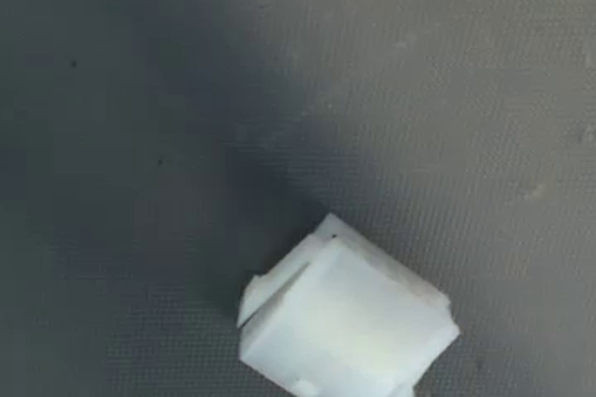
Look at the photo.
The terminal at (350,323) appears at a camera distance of 15 centimetres.
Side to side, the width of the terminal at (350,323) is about 3 centimetres.
